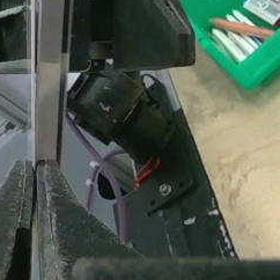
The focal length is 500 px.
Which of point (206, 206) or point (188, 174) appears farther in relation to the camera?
point (188, 174)

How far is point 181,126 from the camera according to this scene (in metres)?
0.647

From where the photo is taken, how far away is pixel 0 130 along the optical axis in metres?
1.037

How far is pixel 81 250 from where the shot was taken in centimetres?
8.0

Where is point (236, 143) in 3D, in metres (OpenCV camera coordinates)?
(0.101, 0.004, 0.578)

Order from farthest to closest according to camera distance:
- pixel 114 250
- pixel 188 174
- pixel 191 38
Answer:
pixel 188 174 > pixel 191 38 > pixel 114 250

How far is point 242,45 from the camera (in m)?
0.632

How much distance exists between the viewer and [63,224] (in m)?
0.091

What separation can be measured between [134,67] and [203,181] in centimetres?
37.3

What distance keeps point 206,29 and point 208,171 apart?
0.215m

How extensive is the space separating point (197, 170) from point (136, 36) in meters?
0.388

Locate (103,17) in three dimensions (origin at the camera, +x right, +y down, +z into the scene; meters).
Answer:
(-0.019, -0.062, 0.254)

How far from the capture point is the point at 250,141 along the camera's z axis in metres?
0.568

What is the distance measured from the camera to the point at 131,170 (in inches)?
26.31

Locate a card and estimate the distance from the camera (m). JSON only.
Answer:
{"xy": [51, 47], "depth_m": 0.152}

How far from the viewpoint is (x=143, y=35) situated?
208 mm

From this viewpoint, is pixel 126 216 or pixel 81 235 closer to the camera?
pixel 81 235

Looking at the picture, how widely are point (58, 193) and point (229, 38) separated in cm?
58.2
